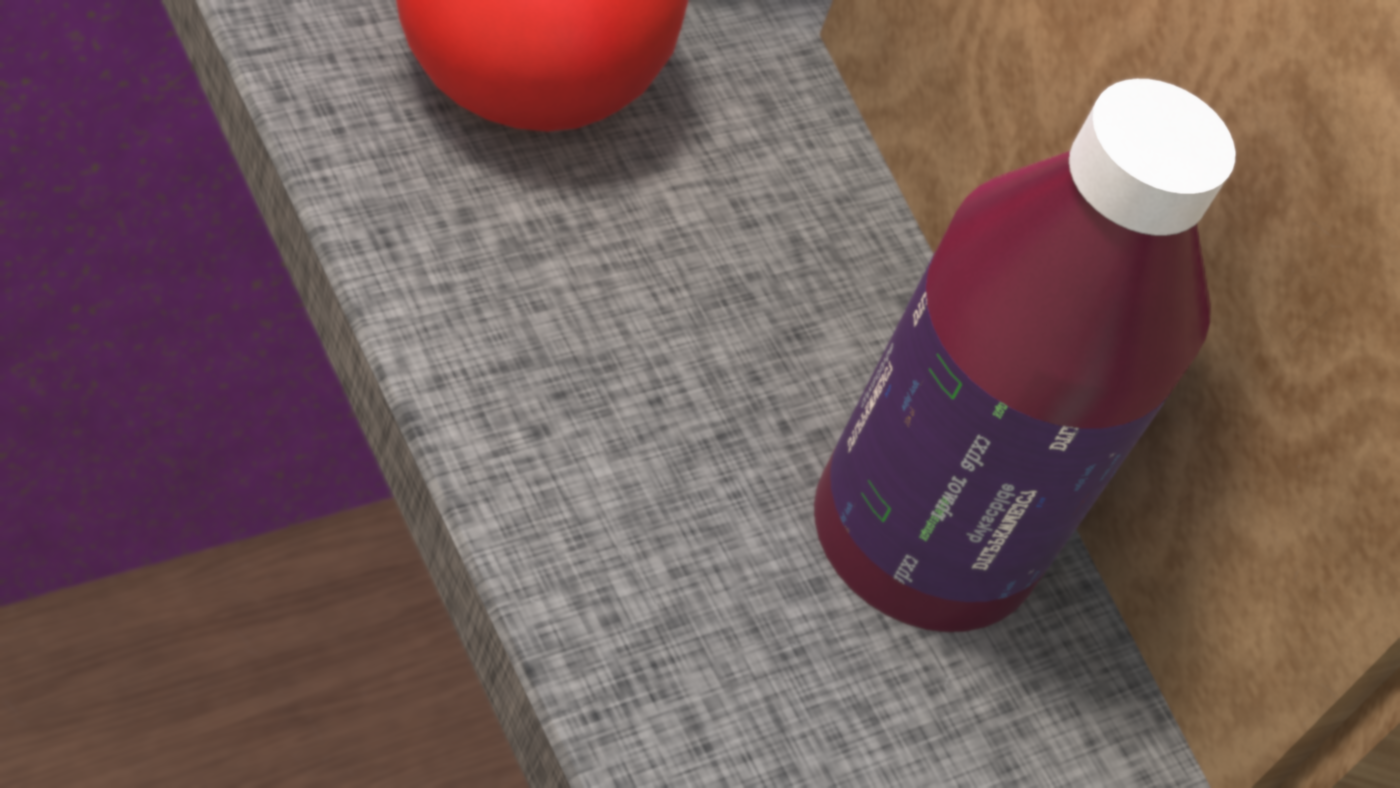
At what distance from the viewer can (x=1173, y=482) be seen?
0.531m

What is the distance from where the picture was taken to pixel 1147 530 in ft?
1.787

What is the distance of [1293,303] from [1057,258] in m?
0.060

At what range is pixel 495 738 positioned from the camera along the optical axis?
1539 millimetres

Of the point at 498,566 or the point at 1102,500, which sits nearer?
the point at 498,566

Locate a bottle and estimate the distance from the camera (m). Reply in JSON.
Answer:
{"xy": [1027, 364], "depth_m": 0.464}

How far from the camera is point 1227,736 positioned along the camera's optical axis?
0.528 meters

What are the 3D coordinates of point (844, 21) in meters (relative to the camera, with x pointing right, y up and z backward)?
(0.041, 0.107, -0.642)

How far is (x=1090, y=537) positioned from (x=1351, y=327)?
12.1cm

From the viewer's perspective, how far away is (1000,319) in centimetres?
46.4

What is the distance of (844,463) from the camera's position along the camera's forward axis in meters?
0.535

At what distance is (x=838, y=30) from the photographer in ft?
2.121

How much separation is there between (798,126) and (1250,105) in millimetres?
177

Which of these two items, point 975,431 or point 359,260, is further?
point 359,260

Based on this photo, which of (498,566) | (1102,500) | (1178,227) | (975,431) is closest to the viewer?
(1178,227)

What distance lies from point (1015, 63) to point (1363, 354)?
13.9cm

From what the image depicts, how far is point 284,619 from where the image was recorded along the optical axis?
1553mm

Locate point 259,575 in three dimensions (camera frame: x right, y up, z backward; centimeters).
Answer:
(-30.8, -12.7, -156.9)
